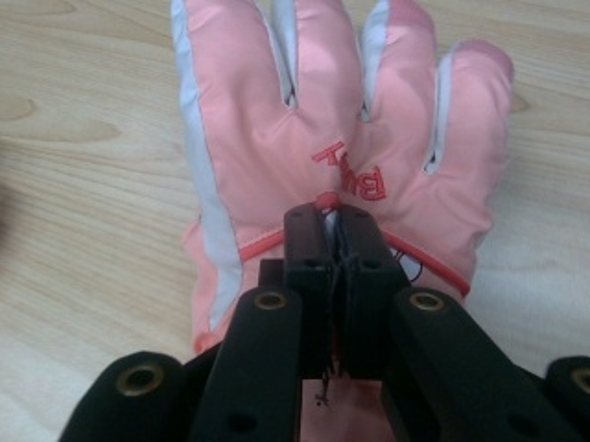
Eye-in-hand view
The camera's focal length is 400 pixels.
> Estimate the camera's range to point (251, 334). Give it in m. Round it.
Around 0.06 m.
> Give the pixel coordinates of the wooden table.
(61, 118)
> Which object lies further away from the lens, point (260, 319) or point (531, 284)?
The farther one is point (531, 284).
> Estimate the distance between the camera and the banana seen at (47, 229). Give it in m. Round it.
I'd need a view that shows the banana, and this one doesn't.
